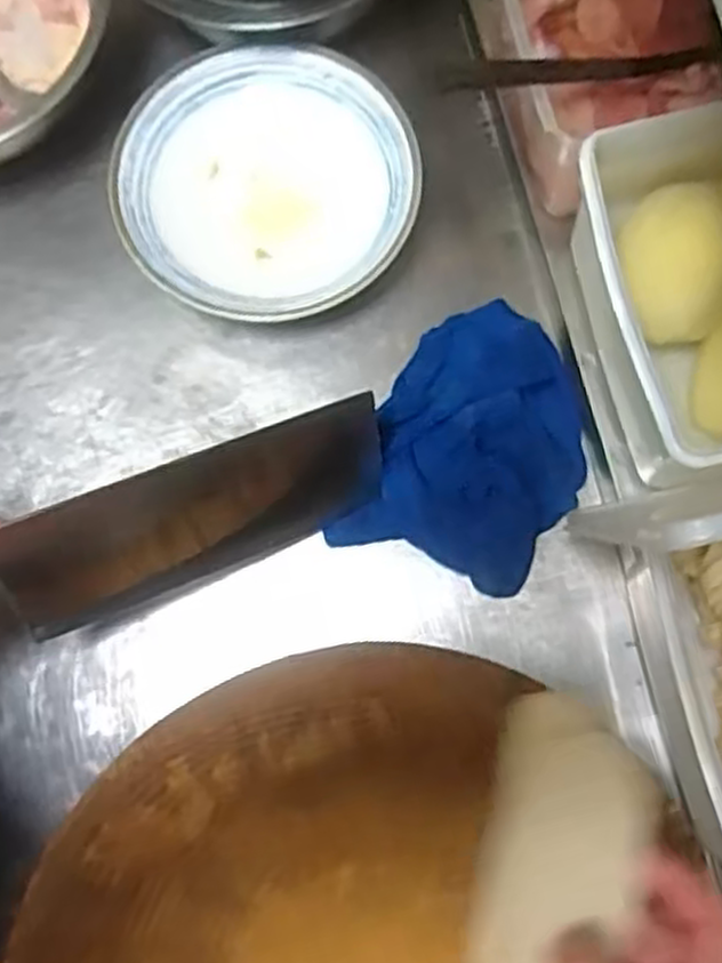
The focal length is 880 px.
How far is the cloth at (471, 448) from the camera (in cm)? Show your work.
Edge pixels: (538, 323), (432, 559)
Real size ≈ 16.7 cm
Size in the image = √((538 − 432)² + (559 − 323)²) = 259 px
Distance = focal length × real size / size in the image = 880 × 16.7 / 259 = 56.7 cm
